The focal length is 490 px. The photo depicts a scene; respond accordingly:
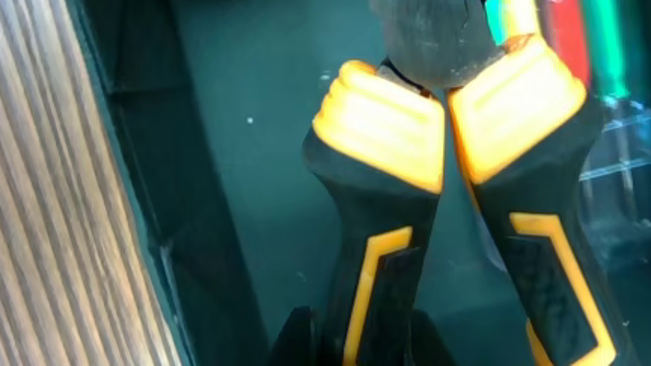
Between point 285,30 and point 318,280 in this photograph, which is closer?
point 285,30

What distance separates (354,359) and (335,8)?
146mm

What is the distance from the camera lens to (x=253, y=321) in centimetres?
19.9

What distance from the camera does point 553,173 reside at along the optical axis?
0.205ft

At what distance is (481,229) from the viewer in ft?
0.664

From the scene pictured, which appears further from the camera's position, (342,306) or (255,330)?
(255,330)

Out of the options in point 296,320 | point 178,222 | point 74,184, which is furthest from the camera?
point 74,184

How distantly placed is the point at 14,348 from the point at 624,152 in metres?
0.262

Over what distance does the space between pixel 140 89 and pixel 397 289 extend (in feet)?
0.333

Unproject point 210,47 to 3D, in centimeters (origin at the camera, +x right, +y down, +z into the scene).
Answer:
(-4.4, -5.2, 18.9)

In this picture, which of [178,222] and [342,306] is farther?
[178,222]

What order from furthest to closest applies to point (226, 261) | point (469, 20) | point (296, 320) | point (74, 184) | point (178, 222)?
1. point (74, 184)
2. point (226, 261)
3. point (178, 222)
4. point (296, 320)
5. point (469, 20)

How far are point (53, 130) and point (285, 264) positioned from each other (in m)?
0.106

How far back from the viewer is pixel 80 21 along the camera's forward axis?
116mm

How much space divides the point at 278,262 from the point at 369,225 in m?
0.142

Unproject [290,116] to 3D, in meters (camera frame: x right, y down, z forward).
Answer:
(-0.014, -0.026, 0.194)

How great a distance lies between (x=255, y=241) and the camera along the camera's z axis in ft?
0.671

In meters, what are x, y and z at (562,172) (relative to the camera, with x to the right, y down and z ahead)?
(0.031, -0.001, 0.062)

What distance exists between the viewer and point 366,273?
0.071 meters

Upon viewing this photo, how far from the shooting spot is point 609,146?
0.182 meters

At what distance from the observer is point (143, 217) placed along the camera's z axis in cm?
12.5

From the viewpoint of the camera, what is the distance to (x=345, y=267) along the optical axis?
7.2cm

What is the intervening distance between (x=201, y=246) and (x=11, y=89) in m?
0.106
